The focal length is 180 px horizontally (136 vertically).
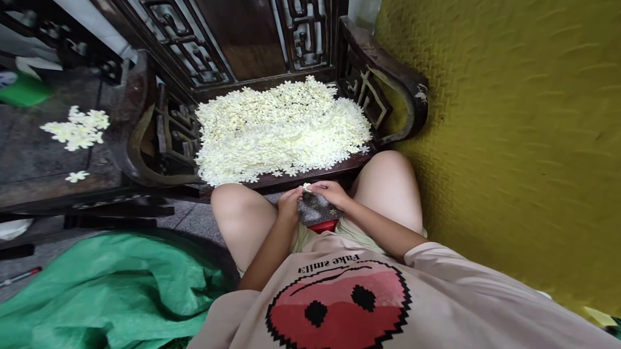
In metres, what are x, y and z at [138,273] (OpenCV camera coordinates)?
(-0.496, 0.379, 0.527)

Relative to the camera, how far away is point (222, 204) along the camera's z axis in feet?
1.38

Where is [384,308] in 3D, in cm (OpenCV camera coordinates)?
(7.6, 18.3, 17.8)

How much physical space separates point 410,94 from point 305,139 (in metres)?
0.28

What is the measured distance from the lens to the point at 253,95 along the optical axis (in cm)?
66.7

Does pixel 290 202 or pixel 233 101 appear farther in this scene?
pixel 233 101

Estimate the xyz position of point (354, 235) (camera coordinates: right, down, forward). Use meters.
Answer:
(0.100, 0.186, 0.410)

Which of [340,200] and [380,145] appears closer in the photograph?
[340,200]

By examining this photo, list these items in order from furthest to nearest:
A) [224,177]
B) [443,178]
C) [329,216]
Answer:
[329,216] → [224,177] → [443,178]

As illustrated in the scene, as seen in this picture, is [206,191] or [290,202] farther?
[206,191]

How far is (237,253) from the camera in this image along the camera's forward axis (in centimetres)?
39.1

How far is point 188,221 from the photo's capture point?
0.90 meters

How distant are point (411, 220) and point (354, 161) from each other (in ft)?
0.93

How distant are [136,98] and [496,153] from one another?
72.1cm

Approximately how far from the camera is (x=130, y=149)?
361 mm

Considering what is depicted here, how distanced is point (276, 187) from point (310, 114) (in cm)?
49.3

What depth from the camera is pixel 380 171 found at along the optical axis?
453 millimetres

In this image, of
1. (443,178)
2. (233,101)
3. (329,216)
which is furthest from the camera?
(329,216)

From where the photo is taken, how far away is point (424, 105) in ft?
1.19

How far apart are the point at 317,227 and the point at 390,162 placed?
0.31 m

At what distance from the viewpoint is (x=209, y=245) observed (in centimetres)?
83.1

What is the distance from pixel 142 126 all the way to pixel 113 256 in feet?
1.75

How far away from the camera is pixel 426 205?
483 mm
